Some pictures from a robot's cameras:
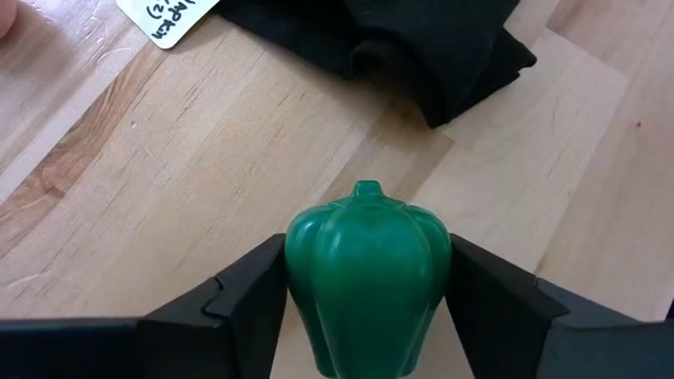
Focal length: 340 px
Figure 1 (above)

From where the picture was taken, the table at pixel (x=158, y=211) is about 13cm away.
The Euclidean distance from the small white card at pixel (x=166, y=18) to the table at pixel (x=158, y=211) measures 8cm.
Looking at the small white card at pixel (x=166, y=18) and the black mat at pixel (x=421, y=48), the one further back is the small white card.
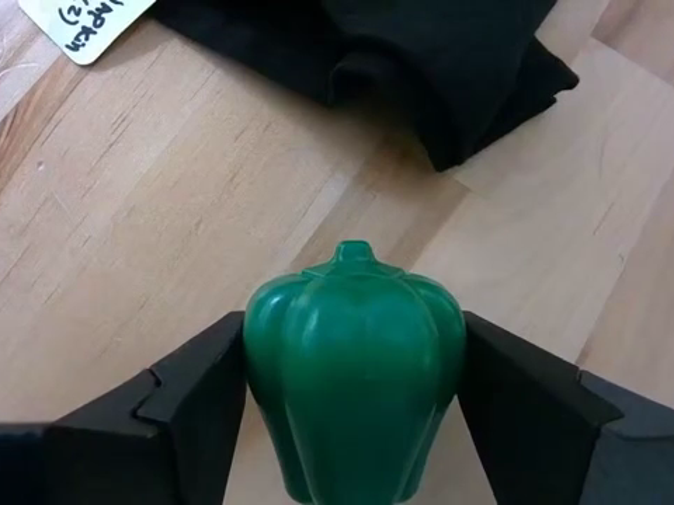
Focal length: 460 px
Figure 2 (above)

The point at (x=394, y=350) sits 8cm from the camera.
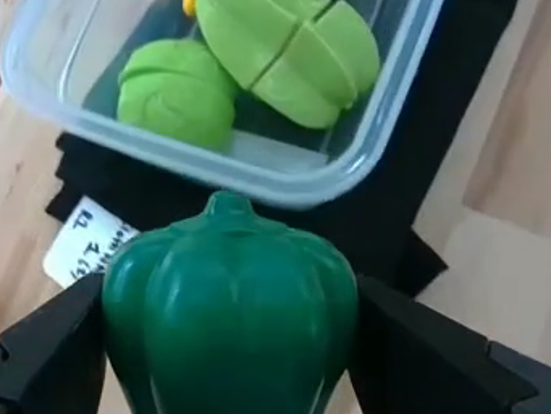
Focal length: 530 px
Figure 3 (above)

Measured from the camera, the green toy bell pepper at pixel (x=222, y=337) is 8cm away.
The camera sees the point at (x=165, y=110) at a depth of 19cm.
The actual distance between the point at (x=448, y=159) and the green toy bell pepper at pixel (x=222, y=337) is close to 18cm.
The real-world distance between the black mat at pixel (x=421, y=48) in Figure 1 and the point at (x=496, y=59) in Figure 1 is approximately 4cm.
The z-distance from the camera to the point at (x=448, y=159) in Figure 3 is 24cm.
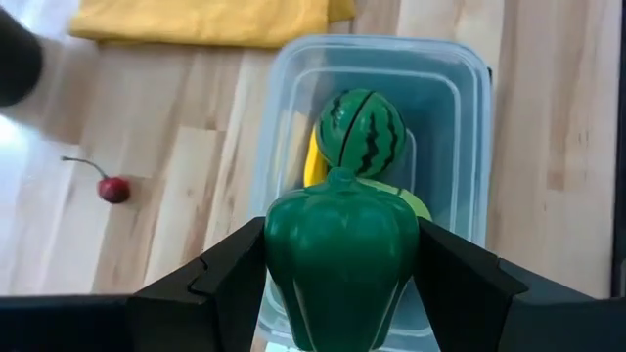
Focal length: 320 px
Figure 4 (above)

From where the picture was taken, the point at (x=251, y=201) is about 18cm away.
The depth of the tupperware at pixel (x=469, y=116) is 18cm.
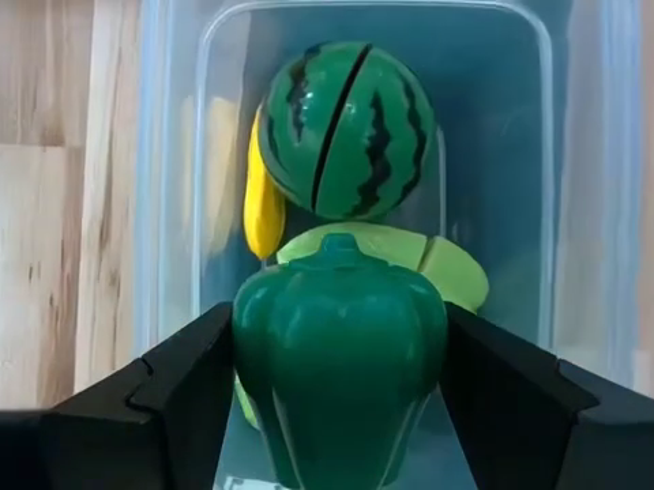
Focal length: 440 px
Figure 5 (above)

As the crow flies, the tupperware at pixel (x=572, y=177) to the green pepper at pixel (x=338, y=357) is 18cm.
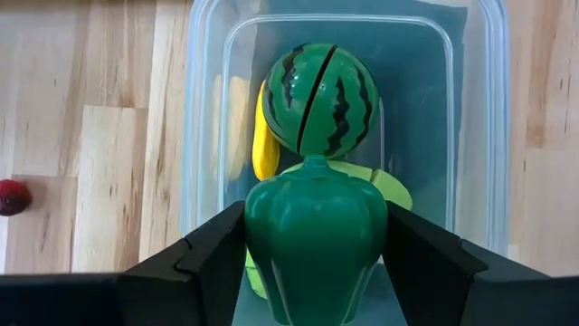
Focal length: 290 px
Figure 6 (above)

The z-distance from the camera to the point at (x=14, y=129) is 20cm.
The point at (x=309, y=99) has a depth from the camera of 14cm.
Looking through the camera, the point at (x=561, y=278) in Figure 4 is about 24cm away.
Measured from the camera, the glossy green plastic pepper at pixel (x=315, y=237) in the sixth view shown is 8cm away.
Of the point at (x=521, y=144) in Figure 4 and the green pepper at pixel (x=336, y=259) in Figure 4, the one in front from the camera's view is the green pepper at pixel (x=336, y=259) in Figure 4.
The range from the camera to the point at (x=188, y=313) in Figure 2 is 12cm.
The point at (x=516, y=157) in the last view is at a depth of 21cm.
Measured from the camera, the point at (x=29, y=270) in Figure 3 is 23cm away.
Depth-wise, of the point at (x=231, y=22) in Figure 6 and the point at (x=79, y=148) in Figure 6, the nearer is the point at (x=231, y=22) in Figure 6.
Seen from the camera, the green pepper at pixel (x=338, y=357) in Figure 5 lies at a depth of 8cm.
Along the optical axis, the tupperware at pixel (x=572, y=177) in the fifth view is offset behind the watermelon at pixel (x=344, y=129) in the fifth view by 8cm.
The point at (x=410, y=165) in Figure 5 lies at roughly 14cm from the camera.
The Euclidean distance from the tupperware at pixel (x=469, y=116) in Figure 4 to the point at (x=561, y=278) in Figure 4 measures 16cm.
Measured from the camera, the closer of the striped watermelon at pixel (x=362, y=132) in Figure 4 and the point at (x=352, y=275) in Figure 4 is the point at (x=352, y=275) in Figure 4.
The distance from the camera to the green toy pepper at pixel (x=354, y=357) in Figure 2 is 8cm.
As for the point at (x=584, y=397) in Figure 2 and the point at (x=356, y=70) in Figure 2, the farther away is the point at (x=356, y=70) in Figure 2.
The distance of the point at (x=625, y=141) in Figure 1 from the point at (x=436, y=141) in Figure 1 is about 8cm.
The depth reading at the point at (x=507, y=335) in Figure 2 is 9cm.
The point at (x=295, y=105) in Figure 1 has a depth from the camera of 14cm.
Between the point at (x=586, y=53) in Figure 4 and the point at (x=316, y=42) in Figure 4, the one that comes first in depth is the point at (x=316, y=42) in Figure 4.
